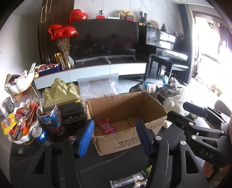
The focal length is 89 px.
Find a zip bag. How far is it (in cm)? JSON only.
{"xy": [99, 86], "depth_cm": 43.7}
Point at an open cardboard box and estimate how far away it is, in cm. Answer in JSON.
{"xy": [124, 106], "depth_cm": 35.2}
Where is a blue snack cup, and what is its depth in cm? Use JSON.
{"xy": [49, 115], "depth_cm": 25.1}
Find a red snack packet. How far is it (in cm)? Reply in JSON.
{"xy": [107, 128], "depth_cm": 33.9}
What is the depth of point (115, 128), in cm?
33.8
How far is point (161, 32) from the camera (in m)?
1.236
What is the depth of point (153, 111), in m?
0.315
